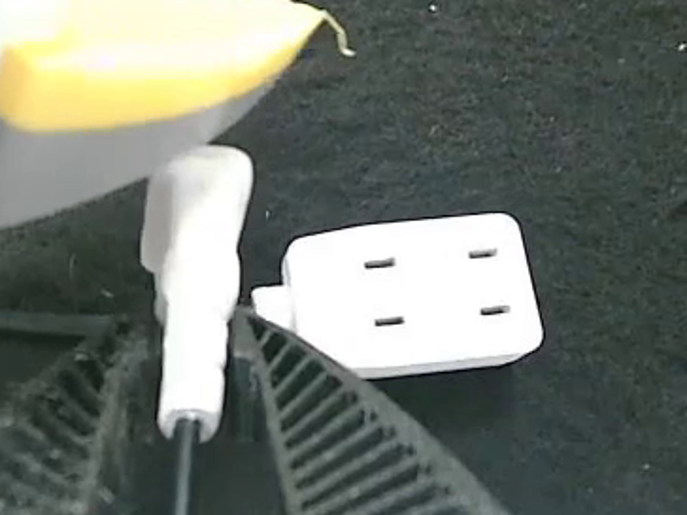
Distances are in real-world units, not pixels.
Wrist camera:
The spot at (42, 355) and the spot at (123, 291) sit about 2 centimetres from each other.
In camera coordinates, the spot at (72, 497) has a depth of 9 centimetres.
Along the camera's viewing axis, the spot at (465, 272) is 18 centimetres out.
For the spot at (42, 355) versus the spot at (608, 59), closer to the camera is the spot at (42, 355).
